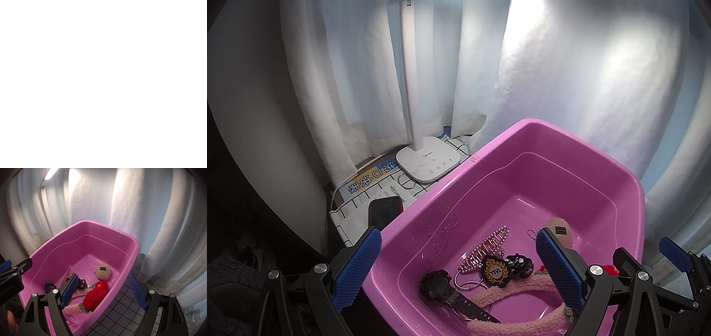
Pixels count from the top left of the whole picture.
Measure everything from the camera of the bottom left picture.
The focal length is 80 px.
- How far do you reckon the red knitted flower @ [95, 295] is from the beige plush ball @ [103, 271]?
[A] 19.1 centimeters
[B] 33.5 centimeters
[C] 59.0 centimeters
- A
- Say the depth of the red knitted flower @ [95, 295].
[A] 29.3 centimeters
[B] 13.9 centimeters
- B
- the camera and the gridded counter @ [123, 307] more than 38 centimeters apart?
[A] Yes
[B] No
- B
